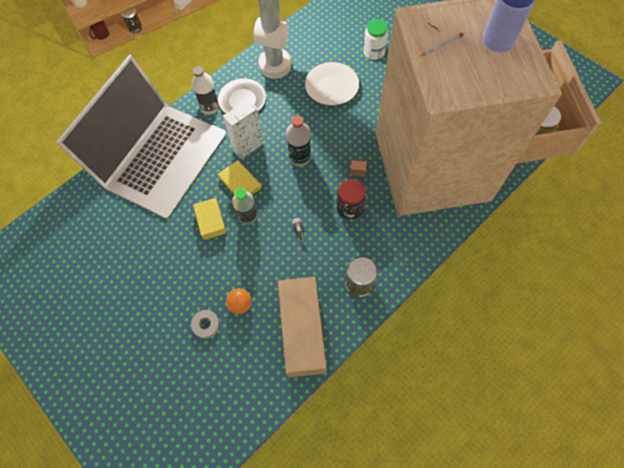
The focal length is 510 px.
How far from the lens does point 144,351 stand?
4.268ft

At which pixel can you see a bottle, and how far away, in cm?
(204, 91), 150.1 cm

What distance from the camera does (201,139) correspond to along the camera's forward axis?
1.547 meters

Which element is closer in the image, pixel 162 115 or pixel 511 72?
pixel 511 72

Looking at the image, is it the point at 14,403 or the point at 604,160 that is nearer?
the point at 14,403

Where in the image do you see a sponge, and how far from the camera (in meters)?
[240,179], 1.470 meters

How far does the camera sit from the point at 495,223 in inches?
83.12

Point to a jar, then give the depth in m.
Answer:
(375, 39), 1.589 m

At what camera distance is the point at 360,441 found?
178.3 cm

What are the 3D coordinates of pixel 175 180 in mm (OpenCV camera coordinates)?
(-406, -158, 1491)

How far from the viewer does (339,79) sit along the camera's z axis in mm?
1640

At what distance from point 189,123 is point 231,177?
0.255 m

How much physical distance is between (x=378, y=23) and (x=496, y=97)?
0.692 m

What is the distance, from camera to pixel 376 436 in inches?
70.40

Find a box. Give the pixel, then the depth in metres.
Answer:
(244, 128), 1.425 metres

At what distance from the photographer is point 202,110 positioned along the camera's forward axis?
1587 millimetres

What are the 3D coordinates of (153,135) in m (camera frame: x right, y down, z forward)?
(-0.490, -0.306, 1.557)

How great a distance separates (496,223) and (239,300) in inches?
49.93

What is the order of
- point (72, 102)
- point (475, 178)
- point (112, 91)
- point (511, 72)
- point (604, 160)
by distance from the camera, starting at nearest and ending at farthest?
point (511, 72)
point (475, 178)
point (112, 91)
point (604, 160)
point (72, 102)

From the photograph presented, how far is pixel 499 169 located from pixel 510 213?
91.5cm

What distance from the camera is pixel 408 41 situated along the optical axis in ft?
3.606
